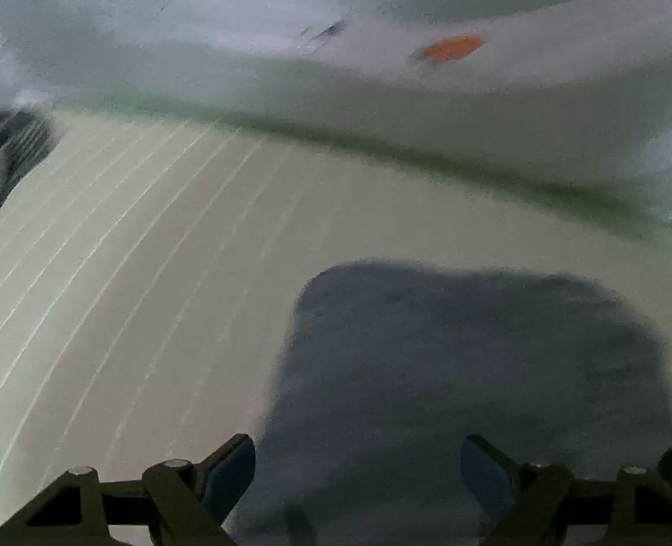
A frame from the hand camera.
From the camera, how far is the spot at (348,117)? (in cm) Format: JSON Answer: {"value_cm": 46.7}
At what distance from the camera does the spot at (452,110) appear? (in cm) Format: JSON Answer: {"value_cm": 44.1}
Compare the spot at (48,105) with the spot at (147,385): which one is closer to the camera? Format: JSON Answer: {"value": "spot at (147,385)"}
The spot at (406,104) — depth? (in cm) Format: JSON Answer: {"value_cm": 44.1}
